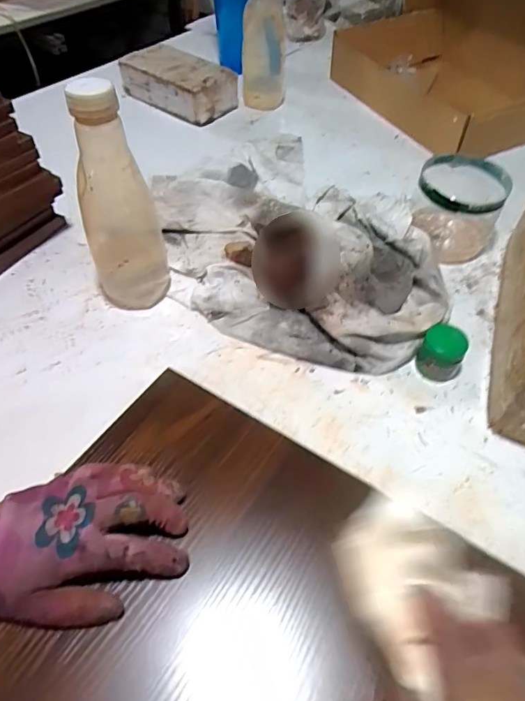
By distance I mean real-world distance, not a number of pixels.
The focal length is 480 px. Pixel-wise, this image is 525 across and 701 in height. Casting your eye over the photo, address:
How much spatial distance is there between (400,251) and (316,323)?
0.467 feet

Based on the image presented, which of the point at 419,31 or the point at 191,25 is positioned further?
the point at 191,25

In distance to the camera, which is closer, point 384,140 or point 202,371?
point 202,371

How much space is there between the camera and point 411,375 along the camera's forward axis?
48.0 cm

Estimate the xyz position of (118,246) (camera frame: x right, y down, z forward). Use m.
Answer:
(-0.166, -0.119, 0.544)

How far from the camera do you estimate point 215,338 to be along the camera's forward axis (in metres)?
0.514

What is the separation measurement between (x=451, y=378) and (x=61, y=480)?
1.207ft

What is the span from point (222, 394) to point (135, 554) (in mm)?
168

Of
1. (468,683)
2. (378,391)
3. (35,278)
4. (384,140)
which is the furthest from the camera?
(384,140)

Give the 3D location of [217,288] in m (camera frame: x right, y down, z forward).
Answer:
(-0.052, -0.072, 0.543)

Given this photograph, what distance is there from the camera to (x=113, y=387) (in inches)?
18.34

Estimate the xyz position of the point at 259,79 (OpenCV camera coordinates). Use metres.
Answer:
(-0.006, -0.463, 0.790)

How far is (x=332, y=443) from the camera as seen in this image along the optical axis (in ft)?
1.435

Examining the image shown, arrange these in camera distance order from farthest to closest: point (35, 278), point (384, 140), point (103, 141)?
point (384, 140) → point (35, 278) → point (103, 141)

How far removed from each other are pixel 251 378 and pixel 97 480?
17.3 centimetres

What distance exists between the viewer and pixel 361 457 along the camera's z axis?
1.405ft

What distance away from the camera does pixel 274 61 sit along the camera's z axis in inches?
30.60

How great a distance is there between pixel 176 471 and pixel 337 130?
661 millimetres

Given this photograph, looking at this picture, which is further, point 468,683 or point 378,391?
point 378,391

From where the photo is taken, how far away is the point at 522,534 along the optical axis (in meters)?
0.389

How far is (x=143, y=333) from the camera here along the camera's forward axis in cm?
52.0

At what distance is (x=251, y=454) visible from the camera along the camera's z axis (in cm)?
42.0

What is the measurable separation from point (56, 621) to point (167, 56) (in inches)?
34.28
